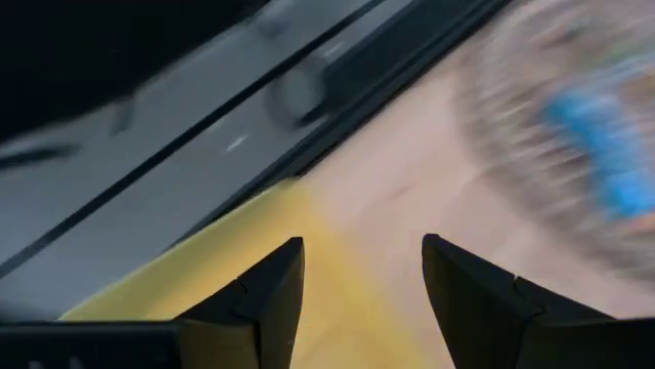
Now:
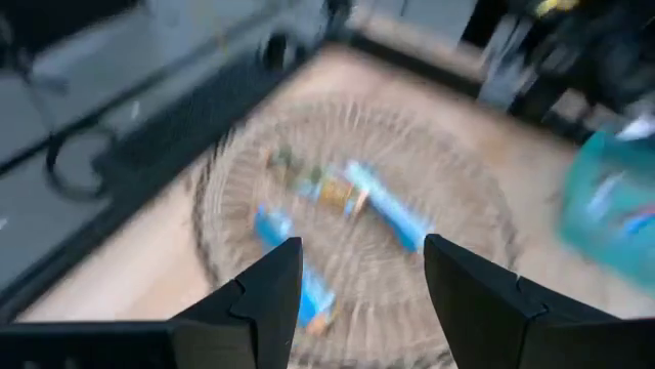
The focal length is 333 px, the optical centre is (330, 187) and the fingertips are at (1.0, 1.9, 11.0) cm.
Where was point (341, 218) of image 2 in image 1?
out of view
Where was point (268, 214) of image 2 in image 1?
[557, 97]
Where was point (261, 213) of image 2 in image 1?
[547, 96]
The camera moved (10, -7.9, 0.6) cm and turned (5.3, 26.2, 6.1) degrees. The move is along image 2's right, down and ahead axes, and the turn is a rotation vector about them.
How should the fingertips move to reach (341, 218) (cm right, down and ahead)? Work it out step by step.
Match in image 1: out of view, so can't triangulate
Depth by eye ~ 37.3 cm
Right of the camera = (x - centre x) * depth / focal length = (341 - 330) * 37.3 / 333 = 1.2 cm
Down from the camera = (y - centre y) * depth / focal length = (218 - 187) * 37.3 / 333 = 3.5 cm
Offset = (right, down, depth) - fingertips = (1.2, 3.5, 37.3) - (1.0, 1.9, 11.0) = (0.2, 1.6, 26.3) cm
Between the fingers? no
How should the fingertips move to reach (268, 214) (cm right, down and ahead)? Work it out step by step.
Match in image 1: (557, 97)
Lens distortion: small
Corrected for the turn = (557, 97) rotated by (-5.3, -26.2, -6.1) degrees = (368, 129)
Parallax in x = 368 - 268 = 100 px
Pixels from centre = 368 - 330 = 38 px
Depth = (focal length * move right - pixels from centre * move ahead) / parallax = (333 * 10 - 38 * 0.6) / 100 = (3330 - 22.8) / 100 = 3307.2 / 100 = 33.1 cm
Right of the camera = (x - centre x) * depth / focal length = (268 - 330) * 33.1 / 333 = -6.2 cm
Down from the camera = (y - centre y) * depth / focal length = (214 - 187) * 33.1 / 333 = 2.7 cm
Offset = (right, down, depth) - fingertips = (-6.2, 2.7, 33.1) - (1.0, 1.9, 11.0) = (-7.2, 0.8, 22.1) cm
Between the fingers? no
